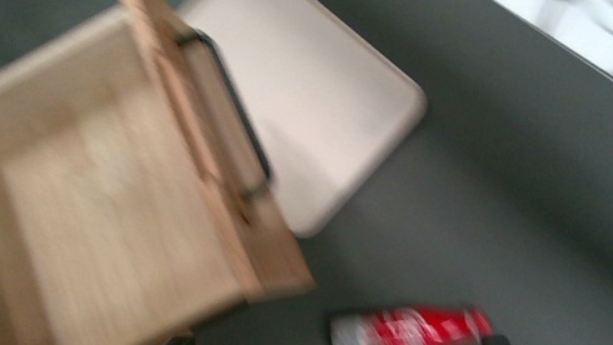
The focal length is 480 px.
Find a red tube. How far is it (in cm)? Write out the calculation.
Position in the image: (409, 333)
Edge pixels: (330, 341), (491, 326)
Size in the image = √((491 − 330)² + (341 − 326)²) = 162 px
Physical size ≈ 20.3 cm
Distance from the camera = focal length × physical size ÷ size in the image = 480 × 20.3 ÷ 162 = 60.1 cm
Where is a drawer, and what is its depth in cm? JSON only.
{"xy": [98, 218], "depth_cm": 42.6}
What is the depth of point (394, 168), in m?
0.660
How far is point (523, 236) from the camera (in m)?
0.622
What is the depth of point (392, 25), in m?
0.686
